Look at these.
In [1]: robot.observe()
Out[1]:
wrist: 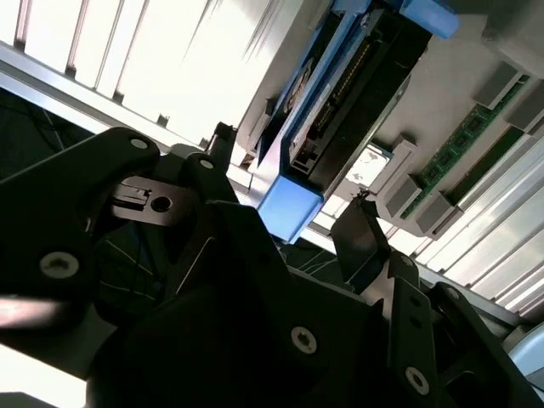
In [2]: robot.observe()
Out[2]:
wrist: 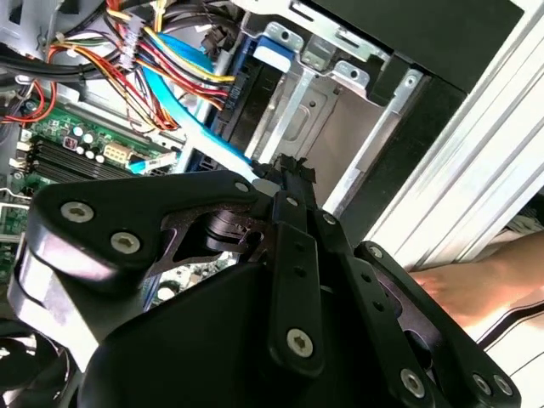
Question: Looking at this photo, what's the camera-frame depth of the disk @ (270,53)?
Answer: About 5.9 in

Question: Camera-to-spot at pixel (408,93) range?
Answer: About 6.1 in

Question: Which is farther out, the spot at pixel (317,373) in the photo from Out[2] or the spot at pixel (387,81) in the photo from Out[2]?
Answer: The spot at pixel (387,81) in the photo from Out[2]

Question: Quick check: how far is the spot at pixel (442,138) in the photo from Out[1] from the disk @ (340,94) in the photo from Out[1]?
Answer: About 7.7 in

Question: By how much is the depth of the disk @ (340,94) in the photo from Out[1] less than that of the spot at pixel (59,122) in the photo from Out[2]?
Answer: 7.3 in

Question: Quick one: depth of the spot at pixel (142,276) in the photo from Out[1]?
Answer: About 56.9 in

